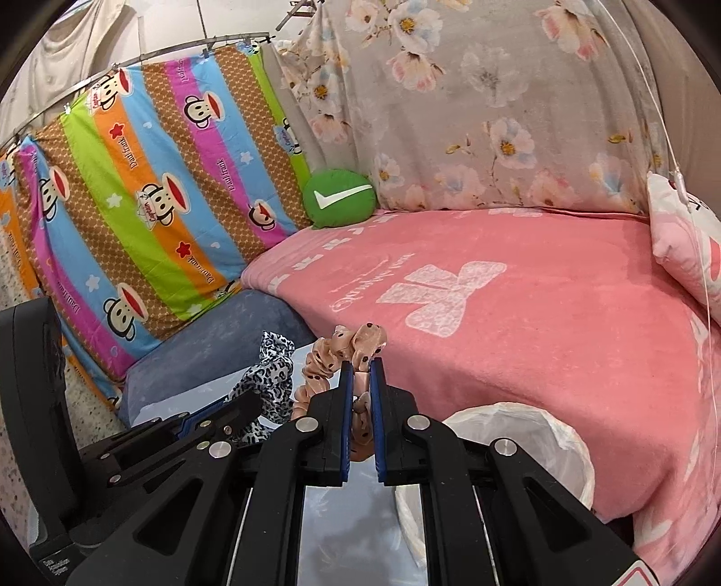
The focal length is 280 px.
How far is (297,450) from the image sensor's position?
0.07m

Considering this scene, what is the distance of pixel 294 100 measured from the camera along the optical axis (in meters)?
1.05

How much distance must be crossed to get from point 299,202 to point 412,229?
64.7 cm

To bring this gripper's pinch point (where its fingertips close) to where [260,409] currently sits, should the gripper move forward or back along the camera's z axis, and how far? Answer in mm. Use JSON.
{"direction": "forward", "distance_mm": 37}

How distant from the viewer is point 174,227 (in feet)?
2.90

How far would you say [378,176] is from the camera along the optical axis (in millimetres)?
1170

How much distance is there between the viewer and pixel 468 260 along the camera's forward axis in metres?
0.65

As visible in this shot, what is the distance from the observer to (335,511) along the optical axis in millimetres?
291

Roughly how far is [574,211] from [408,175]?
672 millimetres

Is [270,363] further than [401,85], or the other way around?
[401,85]

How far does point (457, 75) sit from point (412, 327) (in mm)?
803

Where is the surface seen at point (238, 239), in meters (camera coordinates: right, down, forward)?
(-0.541, -0.277, 1.110)

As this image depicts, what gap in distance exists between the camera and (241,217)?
3.587ft

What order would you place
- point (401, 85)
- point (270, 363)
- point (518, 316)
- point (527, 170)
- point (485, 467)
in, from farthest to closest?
point (401, 85) > point (527, 170) > point (518, 316) > point (270, 363) > point (485, 467)

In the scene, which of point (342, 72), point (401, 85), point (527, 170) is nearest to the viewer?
point (527, 170)

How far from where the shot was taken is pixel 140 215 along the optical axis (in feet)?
2.51

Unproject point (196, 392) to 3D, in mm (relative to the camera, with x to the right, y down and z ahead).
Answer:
(-432, 232, 609)

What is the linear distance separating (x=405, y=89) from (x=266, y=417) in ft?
3.50

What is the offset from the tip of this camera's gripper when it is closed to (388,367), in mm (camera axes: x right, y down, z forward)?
(52, 93, 429)

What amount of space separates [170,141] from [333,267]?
84.5cm

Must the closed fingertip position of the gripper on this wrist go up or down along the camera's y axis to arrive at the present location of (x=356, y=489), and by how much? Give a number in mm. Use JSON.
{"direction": "down", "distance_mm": 213}

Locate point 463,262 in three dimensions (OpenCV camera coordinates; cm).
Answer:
(24.9, -10.0, 65.5)

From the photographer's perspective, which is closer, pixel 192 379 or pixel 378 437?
pixel 378 437

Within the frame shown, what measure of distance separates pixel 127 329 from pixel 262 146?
98.1 centimetres

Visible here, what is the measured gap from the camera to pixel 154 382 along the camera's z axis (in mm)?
696

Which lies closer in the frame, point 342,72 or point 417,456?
point 417,456

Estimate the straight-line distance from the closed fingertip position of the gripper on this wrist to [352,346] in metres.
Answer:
0.02
